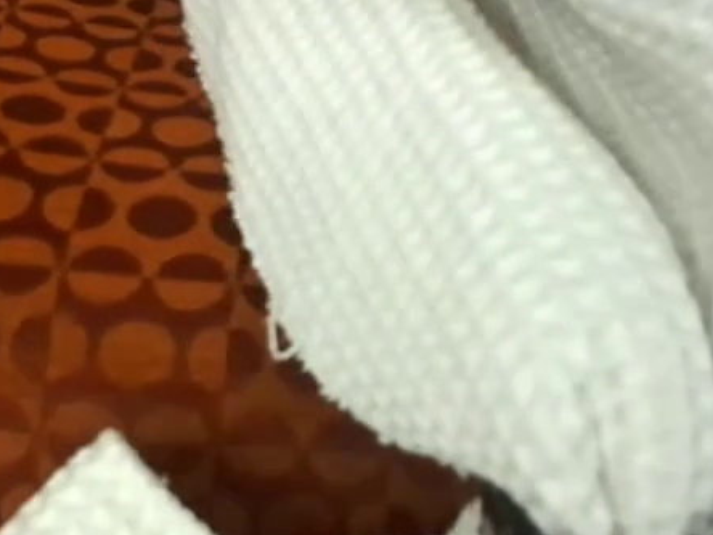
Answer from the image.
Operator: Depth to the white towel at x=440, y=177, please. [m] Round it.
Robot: 0.16 m
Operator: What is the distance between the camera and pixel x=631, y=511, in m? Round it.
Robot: 0.14 m
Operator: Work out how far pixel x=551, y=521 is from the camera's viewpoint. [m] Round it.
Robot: 0.14 m
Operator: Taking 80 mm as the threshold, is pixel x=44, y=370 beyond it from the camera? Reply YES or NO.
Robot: YES
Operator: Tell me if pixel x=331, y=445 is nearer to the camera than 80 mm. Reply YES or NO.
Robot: NO
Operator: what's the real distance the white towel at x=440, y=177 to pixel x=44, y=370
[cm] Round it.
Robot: 7 cm
